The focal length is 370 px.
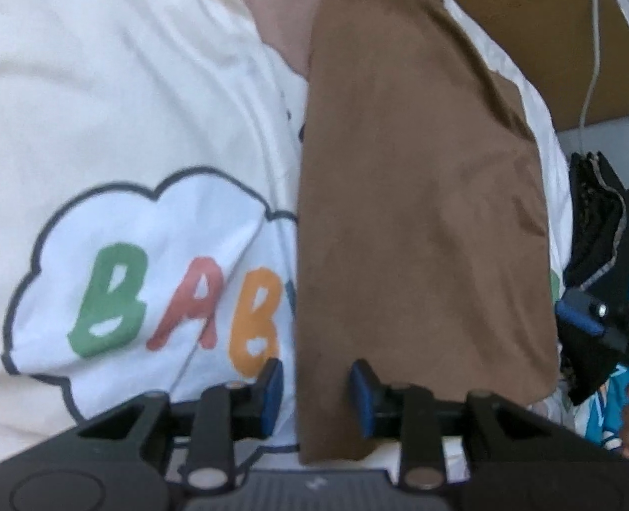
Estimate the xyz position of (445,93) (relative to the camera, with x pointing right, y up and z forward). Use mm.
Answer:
(99, 125, 250)

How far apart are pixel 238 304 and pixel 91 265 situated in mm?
61

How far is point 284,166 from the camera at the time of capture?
17.1 centimetres

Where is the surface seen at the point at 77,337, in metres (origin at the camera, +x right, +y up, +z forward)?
(-0.083, -0.027, 0.107)

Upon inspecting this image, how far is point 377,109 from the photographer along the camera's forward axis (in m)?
0.206

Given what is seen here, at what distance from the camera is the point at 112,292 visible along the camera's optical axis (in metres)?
0.119

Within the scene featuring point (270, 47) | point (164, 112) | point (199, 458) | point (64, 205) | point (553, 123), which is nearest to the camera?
point (199, 458)

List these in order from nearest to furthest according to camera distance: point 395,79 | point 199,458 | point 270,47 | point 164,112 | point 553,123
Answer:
point 199,458 < point 164,112 < point 270,47 < point 395,79 < point 553,123

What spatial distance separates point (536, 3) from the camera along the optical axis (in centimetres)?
35.4

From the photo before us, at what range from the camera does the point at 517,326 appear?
0.253 m

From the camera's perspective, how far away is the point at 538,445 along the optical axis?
0.058 meters

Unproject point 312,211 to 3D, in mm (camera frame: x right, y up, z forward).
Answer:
(-1, 20, 168)

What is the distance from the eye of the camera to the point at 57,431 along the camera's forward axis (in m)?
0.096

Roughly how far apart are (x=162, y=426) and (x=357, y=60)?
0.700 ft

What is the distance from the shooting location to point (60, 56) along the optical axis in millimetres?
113

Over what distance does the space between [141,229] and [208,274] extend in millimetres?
32

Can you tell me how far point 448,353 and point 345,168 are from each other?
0.124 metres

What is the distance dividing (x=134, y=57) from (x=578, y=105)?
2.036ft

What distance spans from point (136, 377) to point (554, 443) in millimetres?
130

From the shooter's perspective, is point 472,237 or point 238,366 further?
point 472,237

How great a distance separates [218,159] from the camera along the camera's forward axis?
15.4 centimetres

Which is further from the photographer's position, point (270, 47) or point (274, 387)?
point (270, 47)

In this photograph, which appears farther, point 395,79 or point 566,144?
point 566,144
